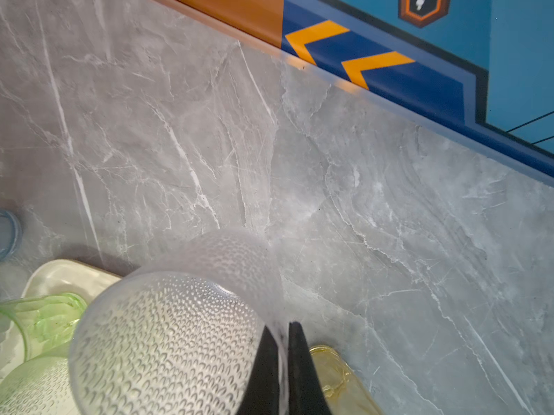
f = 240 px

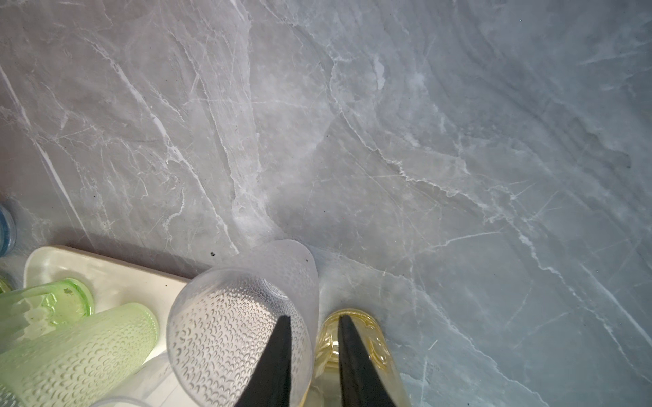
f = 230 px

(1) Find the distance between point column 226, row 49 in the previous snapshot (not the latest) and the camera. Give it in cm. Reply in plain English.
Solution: From the lens, point column 226, row 49 in the previous snapshot (not the latest) is about 30.9 centimetres away.
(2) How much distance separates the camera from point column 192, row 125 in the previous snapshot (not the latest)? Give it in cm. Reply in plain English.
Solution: The estimated depth of point column 192, row 125 in the previous snapshot (not the latest) from the camera is 30.0 centimetres.
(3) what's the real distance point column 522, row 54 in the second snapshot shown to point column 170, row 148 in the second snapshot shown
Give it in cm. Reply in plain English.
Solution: The straight-line distance between point column 522, row 54 in the second snapshot shown and point column 170, row 148 in the second snapshot shown is 30.2 centimetres.
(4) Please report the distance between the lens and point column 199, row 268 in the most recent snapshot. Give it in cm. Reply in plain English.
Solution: From where the picture was taken, point column 199, row 268 in the most recent snapshot is about 22.1 centimetres away.
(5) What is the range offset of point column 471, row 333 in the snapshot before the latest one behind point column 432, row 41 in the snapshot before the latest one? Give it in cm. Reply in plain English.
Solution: Depth-wise, point column 471, row 333 in the snapshot before the latest one exceeds point column 432, row 41 in the snapshot before the latest one by 5.6 centimetres.
